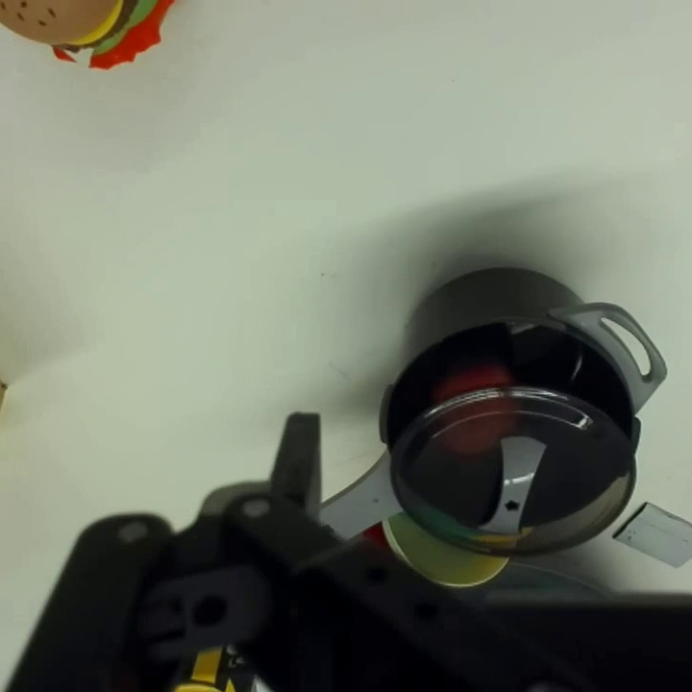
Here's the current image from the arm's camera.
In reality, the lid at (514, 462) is 11.2 cm wide.
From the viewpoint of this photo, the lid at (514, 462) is 31.0 cm away.
